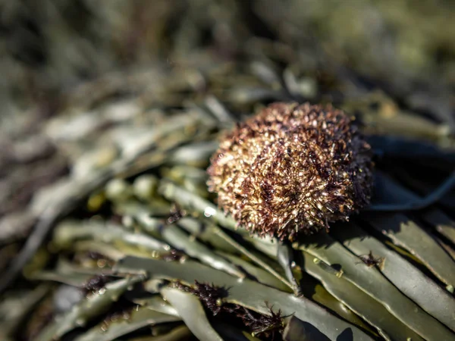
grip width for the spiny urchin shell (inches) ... 2.0
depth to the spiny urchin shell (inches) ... 7.7
